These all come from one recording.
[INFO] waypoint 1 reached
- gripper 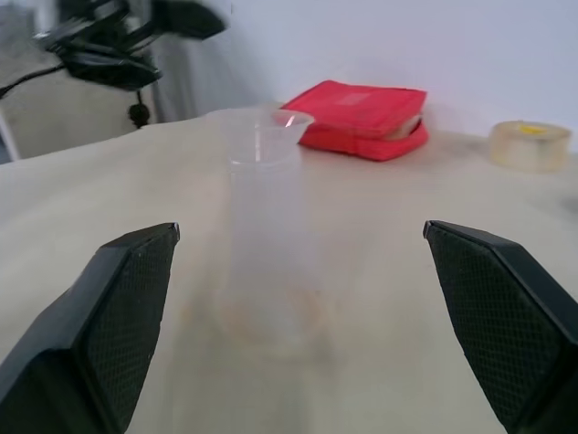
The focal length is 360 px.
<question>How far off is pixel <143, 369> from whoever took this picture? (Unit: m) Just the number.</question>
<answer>0.074</answer>
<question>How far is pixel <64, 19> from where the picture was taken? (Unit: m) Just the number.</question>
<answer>0.263</answer>
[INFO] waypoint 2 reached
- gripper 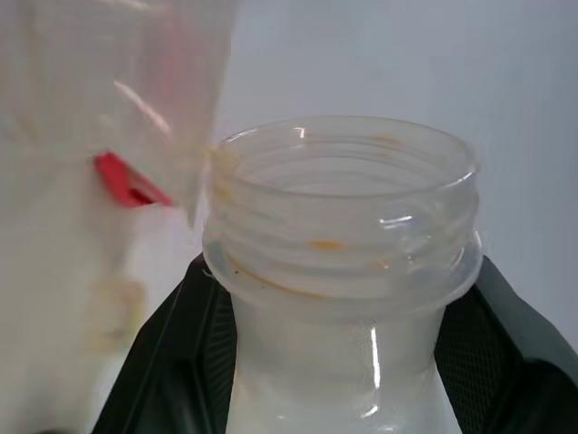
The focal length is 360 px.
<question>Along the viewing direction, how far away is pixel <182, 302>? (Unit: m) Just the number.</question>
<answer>0.066</answer>
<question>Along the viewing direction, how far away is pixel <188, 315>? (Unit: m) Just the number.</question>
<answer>0.063</answer>
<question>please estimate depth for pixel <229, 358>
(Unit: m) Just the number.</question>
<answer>0.071</answer>
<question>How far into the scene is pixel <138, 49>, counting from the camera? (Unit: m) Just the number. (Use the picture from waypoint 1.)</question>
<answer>0.286</answer>
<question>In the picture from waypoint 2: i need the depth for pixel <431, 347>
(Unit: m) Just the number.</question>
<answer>0.078</answer>
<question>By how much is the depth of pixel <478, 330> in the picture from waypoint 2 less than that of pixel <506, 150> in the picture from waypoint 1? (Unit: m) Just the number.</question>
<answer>0.486</answer>
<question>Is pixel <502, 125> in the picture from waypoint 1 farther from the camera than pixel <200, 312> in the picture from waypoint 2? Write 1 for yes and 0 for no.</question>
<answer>1</answer>
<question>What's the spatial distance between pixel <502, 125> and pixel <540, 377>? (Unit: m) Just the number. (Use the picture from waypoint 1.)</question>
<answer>0.634</answer>
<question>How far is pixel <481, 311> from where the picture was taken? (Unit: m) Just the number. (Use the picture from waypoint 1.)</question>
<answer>0.075</answer>
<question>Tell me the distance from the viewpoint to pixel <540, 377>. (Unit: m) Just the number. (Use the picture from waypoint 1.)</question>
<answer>0.061</answer>
